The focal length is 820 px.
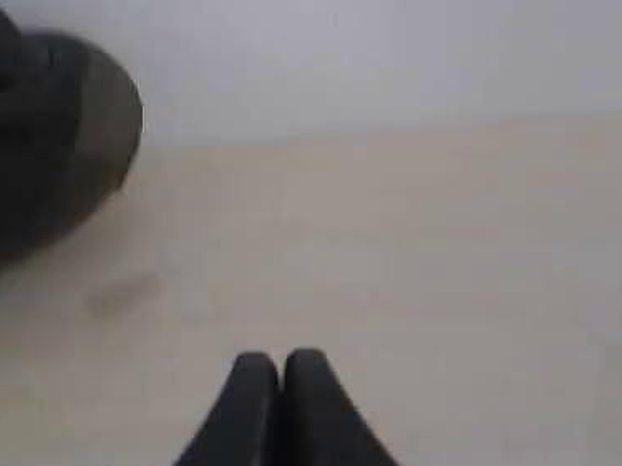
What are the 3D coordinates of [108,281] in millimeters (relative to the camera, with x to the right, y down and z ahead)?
(-131, 31, 526)

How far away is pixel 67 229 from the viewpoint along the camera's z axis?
1.729ft

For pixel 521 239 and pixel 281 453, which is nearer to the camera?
pixel 281 453

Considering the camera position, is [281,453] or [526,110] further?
[526,110]

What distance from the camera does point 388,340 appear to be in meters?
0.449

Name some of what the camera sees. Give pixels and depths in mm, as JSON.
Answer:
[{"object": "table", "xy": [503, 292], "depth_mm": 479}]

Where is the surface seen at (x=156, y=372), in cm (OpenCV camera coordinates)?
(-8.3, 7.5, 44.4)

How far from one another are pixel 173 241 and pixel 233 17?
196 millimetres

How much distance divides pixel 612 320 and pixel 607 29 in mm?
292

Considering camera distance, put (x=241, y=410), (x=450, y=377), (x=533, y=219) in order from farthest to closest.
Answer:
1. (x=533, y=219)
2. (x=450, y=377)
3. (x=241, y=410)

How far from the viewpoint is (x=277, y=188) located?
0.616 meters

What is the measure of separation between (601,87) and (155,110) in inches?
14.46

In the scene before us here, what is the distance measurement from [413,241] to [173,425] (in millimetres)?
205

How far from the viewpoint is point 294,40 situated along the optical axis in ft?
2.130

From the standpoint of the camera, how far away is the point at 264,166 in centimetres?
65.1

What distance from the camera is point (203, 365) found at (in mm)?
445

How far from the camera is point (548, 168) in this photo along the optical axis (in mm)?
606

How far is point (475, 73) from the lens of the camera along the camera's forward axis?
663 millimetres
